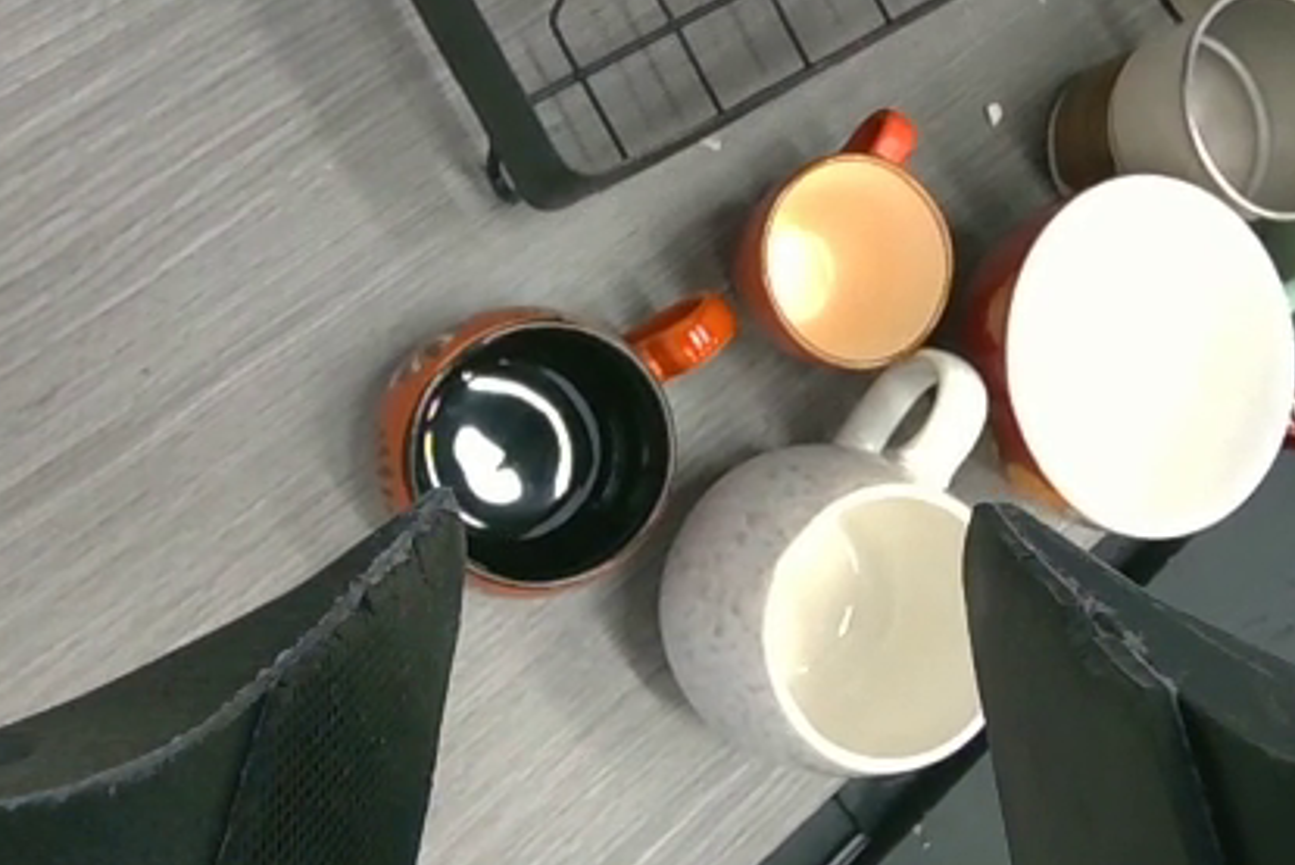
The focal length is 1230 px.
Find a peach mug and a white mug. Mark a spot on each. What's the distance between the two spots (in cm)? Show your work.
Peach mug: pixel (850, 260), depth: about 37.1 cm
White mug: pixel (837, 619), depth: about 40.8 cm
Offset across the image: about 11.6 cm
Depth offset = 40.8 - 37.1 = 3.7 cm
Distance = sqrt(offset across the image^2 + depth offset^2) = sqrt(11.6^2 + 3.7^2) = 12.2 cm
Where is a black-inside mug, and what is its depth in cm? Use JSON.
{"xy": [532, 451], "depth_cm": 36.9}
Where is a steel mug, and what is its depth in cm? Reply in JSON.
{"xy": [1265, 104], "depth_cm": 44.4}
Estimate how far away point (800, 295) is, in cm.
36.5
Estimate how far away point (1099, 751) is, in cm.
9.7
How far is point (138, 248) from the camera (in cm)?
34.1
